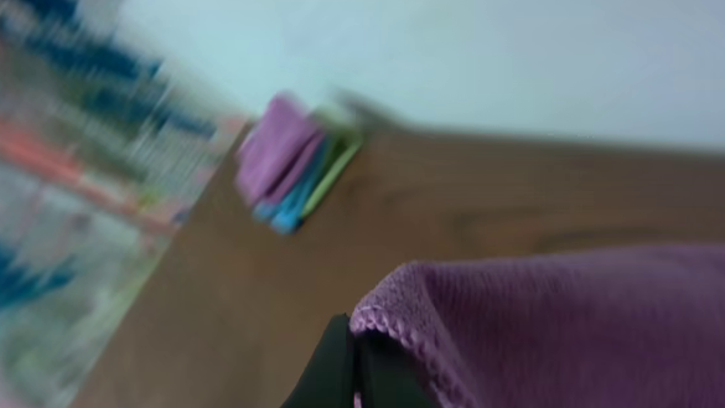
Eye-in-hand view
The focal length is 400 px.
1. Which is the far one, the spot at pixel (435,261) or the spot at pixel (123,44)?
The spot at pixel (123,44)
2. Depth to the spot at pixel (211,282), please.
28.1 inches
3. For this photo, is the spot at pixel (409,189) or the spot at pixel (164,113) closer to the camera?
The spot at pixel (409,189)
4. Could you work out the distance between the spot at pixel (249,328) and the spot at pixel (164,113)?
27.5 inches
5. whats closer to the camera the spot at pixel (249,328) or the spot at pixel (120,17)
The spot at pixel (249,328)
